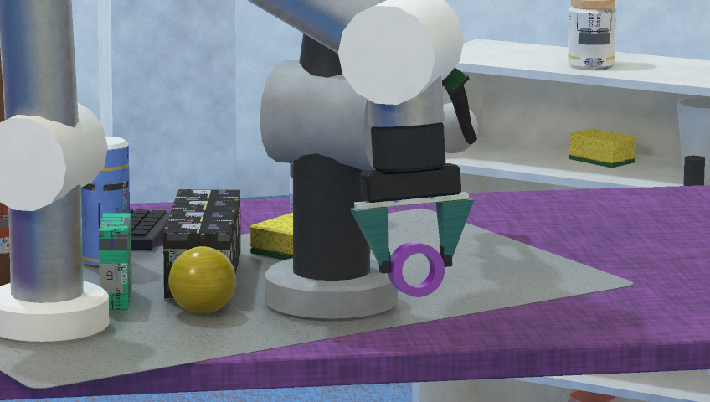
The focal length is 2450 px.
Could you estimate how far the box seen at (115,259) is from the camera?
8.0 ft

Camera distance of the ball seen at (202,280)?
7.9 ft

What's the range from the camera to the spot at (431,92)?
7.3 ft

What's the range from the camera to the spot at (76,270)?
7.7 ft

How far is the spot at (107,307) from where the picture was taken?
7.8 ft

